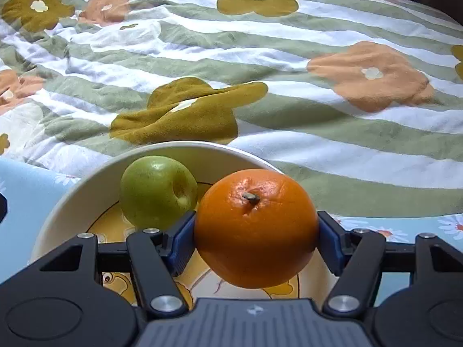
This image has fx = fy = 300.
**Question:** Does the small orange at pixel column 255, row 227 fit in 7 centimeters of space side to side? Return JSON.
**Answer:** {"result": true}

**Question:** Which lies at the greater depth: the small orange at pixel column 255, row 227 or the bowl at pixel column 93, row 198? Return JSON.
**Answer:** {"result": "bowl"}

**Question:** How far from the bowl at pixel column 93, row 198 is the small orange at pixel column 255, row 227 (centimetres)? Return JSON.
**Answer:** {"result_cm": 15.6}

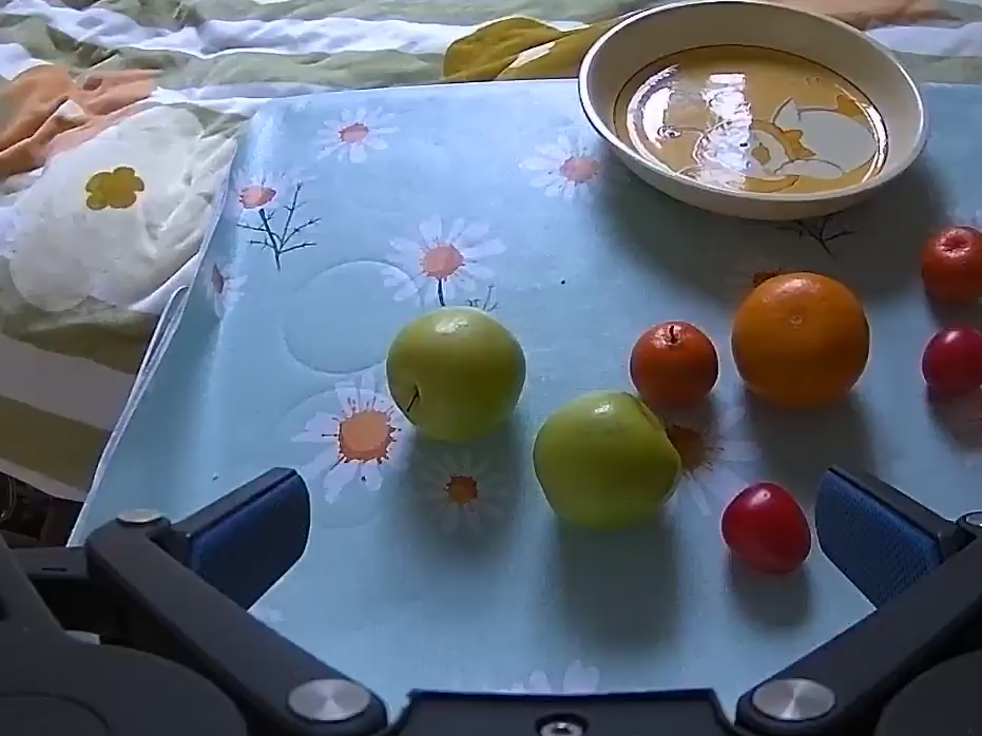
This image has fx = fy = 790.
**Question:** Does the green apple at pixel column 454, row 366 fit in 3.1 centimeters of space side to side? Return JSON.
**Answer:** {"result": false}

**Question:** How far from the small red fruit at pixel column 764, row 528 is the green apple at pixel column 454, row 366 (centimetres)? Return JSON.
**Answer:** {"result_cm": 13.2}

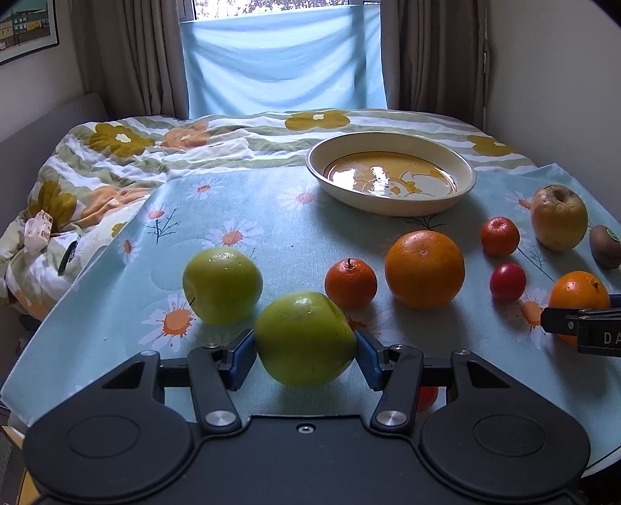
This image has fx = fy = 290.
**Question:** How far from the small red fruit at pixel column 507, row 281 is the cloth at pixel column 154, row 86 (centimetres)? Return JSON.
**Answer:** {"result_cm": 174.2}

